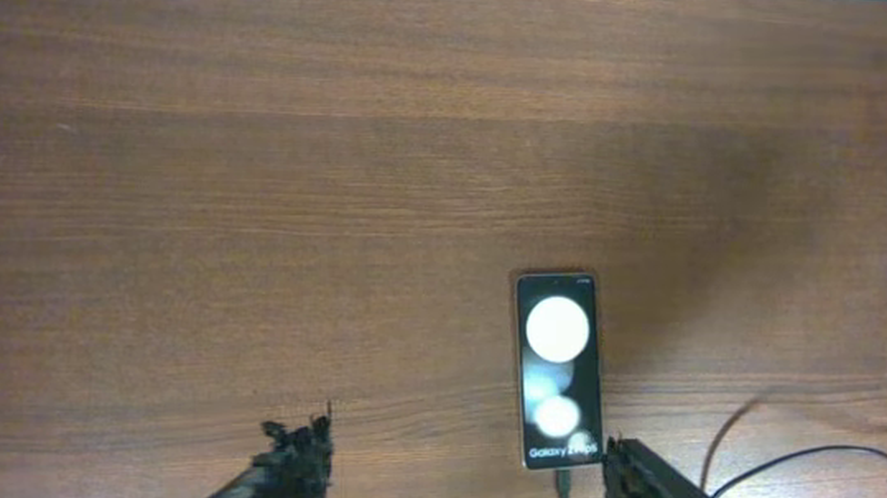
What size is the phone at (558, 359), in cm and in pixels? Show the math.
True size ≈ 16.4 cm
Endpoints: (554, 273), (564, 465)
Apparent size = √((564 − 554)² + (465 − 273)²) = 192 px
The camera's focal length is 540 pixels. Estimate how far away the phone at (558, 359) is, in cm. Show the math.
Depth = focal length × true size ÷ apparent size = 540 × 16.4 ÷ 192 = 46.1 cm
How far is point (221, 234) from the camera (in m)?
0.43
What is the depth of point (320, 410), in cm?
43.0
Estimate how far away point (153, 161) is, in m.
0.43
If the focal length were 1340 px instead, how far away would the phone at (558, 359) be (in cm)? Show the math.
Depth = focal length × true size ÷ apparent size = 1340 × 16.4 ÷ 192 = 114.5 cm
